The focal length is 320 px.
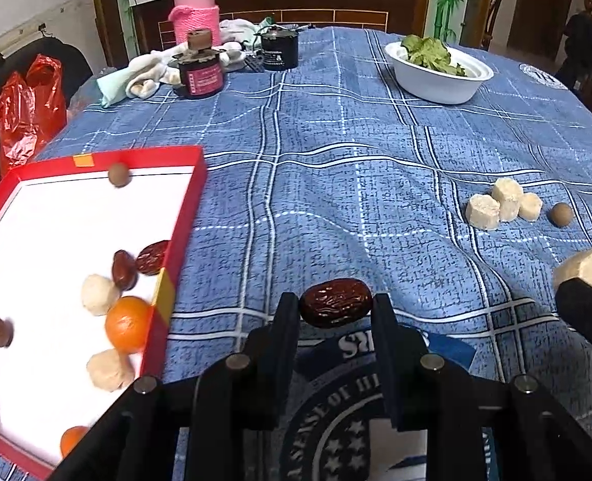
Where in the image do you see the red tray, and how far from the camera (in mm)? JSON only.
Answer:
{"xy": [185, 228], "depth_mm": 211}

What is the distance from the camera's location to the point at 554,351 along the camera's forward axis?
137 millimetres

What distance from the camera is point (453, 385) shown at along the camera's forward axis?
6.5 cm

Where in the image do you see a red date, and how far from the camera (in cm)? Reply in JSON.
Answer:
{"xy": [336, 302], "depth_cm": 11.4}

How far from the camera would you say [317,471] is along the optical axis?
113 millimetres

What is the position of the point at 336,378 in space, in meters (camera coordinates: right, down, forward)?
(0.019, 0.071, 0.151)

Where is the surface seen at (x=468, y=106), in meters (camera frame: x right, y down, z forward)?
(0.224, -0.176, 0.344)

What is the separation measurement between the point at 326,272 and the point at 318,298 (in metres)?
0.073

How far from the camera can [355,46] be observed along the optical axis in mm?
471

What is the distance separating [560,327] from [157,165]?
1.107 ft

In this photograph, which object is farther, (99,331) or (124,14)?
(124,14)

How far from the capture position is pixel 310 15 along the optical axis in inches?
37.26

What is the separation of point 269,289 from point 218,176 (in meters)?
0.121

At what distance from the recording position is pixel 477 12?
0.836 m

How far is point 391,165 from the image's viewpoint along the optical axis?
23.5 cm

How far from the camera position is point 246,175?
9.97 inches

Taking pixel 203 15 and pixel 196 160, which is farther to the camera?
pixel 203 15

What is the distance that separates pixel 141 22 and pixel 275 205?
4.702ft

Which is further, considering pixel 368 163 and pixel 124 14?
pixel 124 14
